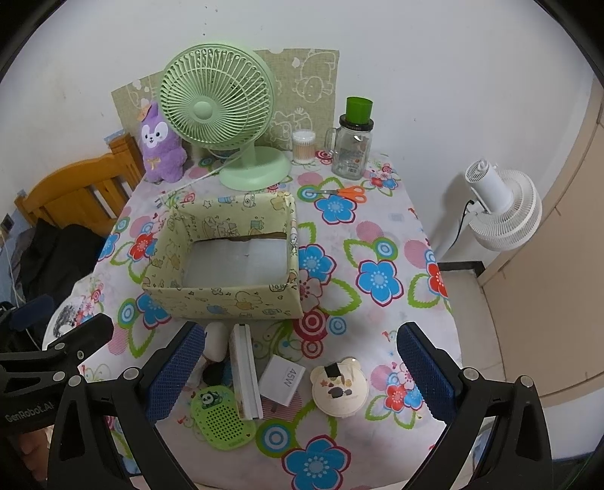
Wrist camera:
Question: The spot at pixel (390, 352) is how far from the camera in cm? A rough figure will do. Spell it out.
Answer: Twenty-nine centimetres.

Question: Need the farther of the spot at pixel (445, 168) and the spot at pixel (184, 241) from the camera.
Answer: The spot at pixel (445, 168).

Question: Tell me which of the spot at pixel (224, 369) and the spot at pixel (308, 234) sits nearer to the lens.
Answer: The spot at pixel (224, 369).

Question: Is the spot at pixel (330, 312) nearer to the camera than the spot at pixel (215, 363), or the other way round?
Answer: The spot at pixel (215, 363).

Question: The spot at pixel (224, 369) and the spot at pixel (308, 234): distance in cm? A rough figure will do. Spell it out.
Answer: Twenty-six centimetres.

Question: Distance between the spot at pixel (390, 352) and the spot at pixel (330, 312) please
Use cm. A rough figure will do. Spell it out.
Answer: Eleven centimetres.

